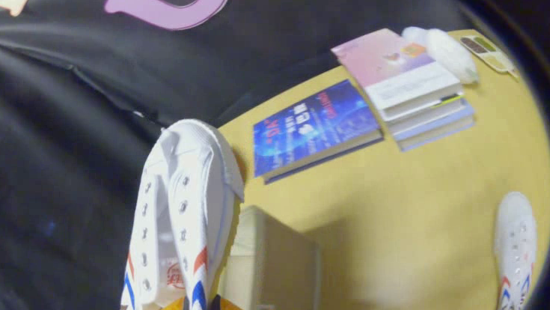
[request] The spot at (84, 103) or the spot at (68, 194): which one is farther away from the camera?
[reply] The spot at (84, 103)
[request] Find the depth of the spot at (391, 84).
[reply] About 335 mm
[request] Guess how far the spot at (113, 68) is from the lens.
[reply] About 664 mm
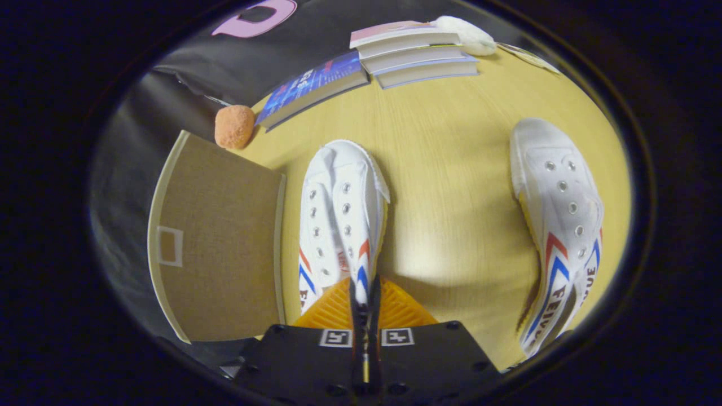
[request] The spot at (412, 146) or the spot at (497, 294): which one is farther away from the camera?
[reply] The spot at (412, 146)
[request] Find the depth of the spot at (437, 158).
[reply] About 172 mm
[request] Guess how far the spot at (219, 161) is from the lens.
[reply] About 155 mm
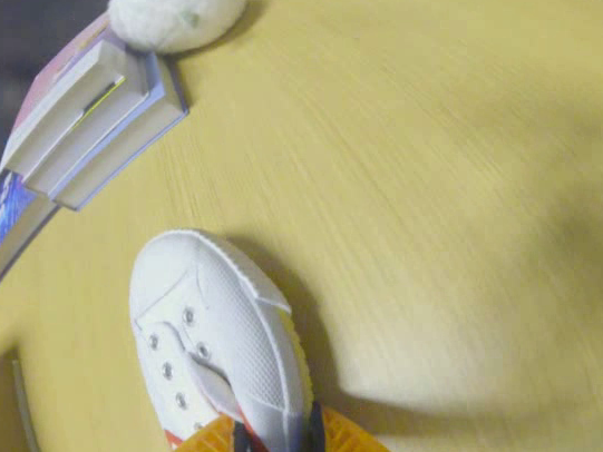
[request] The spot at (595, 269) or the spot at (144, 101): which one is farther away from the camera?
[reply] The spot at (144, 101)
[request] Find the depth of the spot at (243, 410).
[reply] About 116 mm
[request] Guess how far the spot at (451, 400) is from the lens.
[reply] About 135 mm
